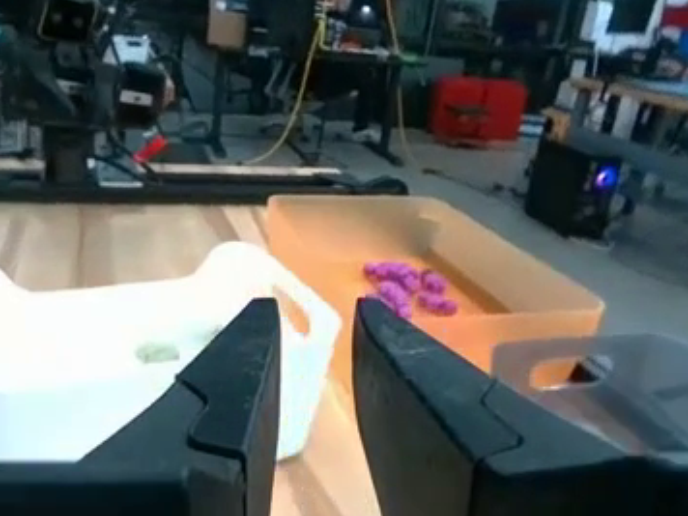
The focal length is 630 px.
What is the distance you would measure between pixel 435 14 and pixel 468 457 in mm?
5210

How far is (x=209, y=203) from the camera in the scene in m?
0.757

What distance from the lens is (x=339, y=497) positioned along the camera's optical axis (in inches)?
13.34

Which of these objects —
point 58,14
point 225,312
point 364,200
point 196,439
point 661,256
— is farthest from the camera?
point 661,256

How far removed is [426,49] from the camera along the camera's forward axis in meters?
4.855

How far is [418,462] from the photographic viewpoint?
0.079 metres

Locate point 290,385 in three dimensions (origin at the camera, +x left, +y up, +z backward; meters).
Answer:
(0.029, -0.066, -0.331)

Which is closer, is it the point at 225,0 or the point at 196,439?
the point at 196,439

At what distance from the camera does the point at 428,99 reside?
5220 mm

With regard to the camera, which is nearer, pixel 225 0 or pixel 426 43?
pixel 225 0

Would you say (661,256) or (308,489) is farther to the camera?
(661,256)

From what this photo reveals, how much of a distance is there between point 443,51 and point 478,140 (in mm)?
826

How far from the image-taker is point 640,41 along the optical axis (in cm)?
368.2

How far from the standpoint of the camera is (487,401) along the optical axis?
0.242ft

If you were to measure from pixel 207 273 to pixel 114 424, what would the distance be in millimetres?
162

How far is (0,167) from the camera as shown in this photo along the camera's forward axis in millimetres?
714

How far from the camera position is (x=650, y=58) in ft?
12.116

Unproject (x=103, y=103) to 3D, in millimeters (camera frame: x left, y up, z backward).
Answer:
(214, 137, -535)

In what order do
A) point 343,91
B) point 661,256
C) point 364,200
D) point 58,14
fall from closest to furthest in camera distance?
point 58,14 < point 364,200 < point 661,256 < point 343,91

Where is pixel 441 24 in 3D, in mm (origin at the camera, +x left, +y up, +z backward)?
(-740, 1808, -4907)

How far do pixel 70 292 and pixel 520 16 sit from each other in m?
5.243

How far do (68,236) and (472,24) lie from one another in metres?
4.870

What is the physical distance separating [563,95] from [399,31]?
4.996 ft
